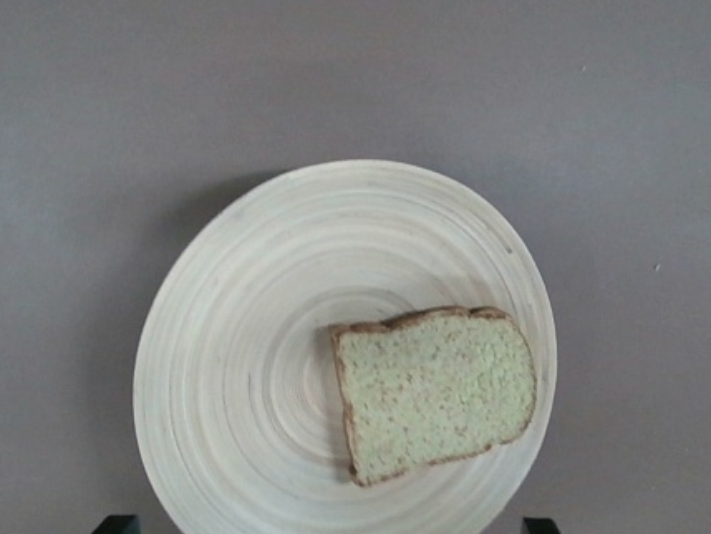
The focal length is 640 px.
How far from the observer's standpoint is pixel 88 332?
41.5cm

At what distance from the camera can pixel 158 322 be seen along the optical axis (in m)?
0.39

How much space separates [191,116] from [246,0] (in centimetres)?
8.3

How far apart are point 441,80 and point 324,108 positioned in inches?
3.60

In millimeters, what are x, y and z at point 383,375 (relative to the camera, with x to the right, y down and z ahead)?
(20, 77, 449)

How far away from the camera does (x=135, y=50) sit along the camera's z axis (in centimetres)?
40.8

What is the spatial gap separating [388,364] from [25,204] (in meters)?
0.25

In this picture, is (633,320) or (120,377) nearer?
(120,377)

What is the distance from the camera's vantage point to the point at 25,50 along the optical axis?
0.39 metres

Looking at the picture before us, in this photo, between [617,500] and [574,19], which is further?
[617,500]

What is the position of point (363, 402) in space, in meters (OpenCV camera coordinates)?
(0.006, 0.095, 0.447)

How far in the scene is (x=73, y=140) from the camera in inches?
15.81

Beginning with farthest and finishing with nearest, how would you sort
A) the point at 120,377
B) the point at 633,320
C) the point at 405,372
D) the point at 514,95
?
the point at 633,320, the point at 514,95, the point at 405,372, the point at 120,377

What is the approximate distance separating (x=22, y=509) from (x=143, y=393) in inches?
4.80

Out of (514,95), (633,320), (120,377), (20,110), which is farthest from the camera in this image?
(633,320)

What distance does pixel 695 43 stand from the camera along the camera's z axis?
0.54 meters

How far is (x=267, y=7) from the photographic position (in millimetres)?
431

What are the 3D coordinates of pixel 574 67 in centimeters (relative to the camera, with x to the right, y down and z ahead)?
(17.1, -15.5, 50.7)

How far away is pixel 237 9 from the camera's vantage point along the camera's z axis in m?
0.42

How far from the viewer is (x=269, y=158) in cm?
44.2

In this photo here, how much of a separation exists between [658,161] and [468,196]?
210 millimetres

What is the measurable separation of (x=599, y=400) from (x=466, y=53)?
0.31 m
